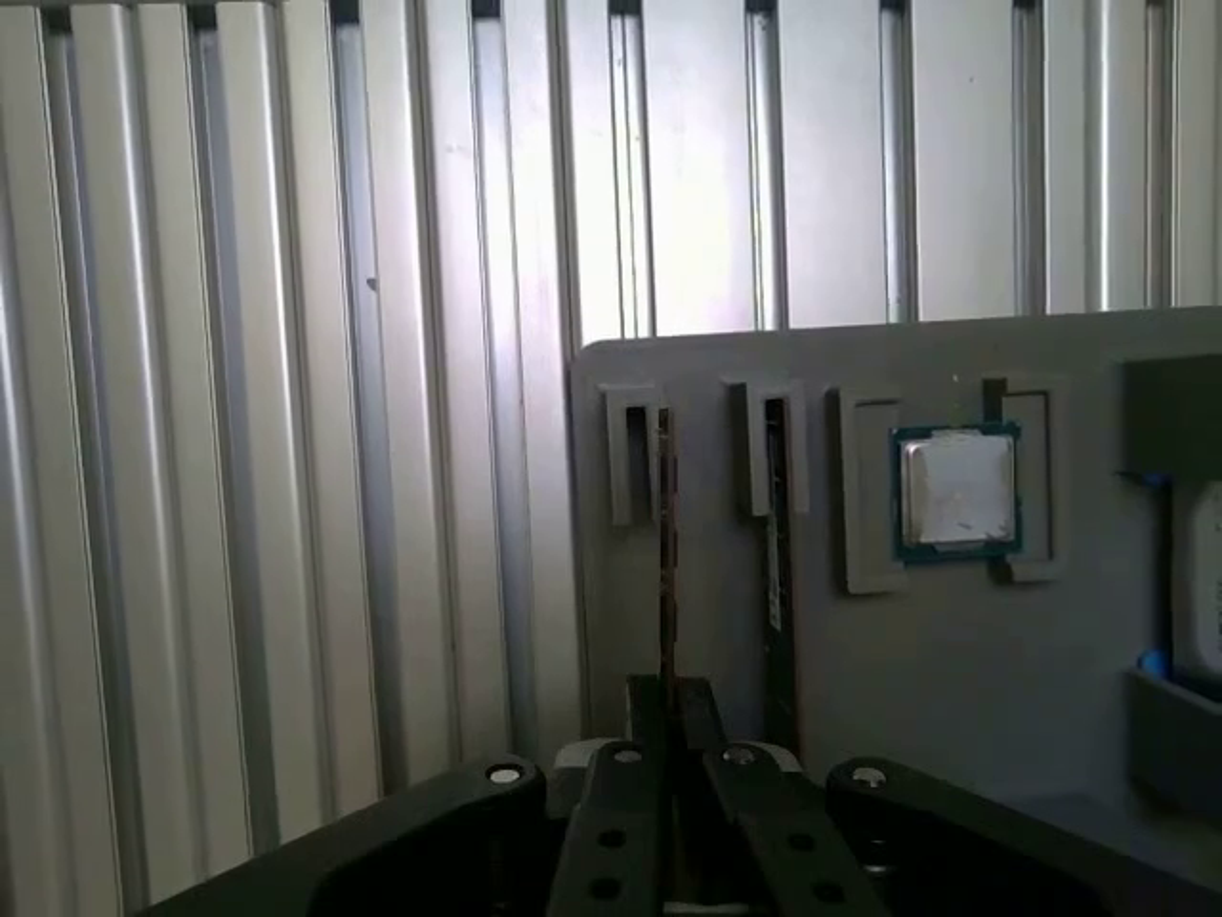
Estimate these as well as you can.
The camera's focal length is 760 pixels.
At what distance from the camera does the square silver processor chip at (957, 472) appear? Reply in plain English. The range from the camera to the square silver processor chip at (957, 472) is 7.9 in.
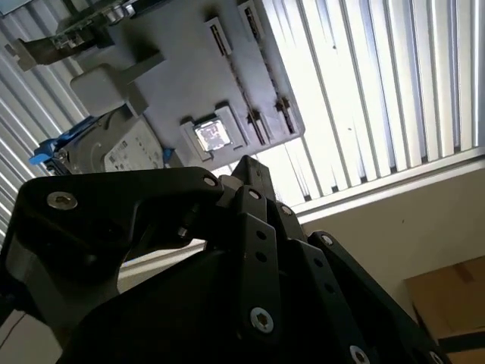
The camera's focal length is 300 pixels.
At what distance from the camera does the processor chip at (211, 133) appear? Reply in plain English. The range from the camera to the processor chip at (211, 133) is 13.8 in.
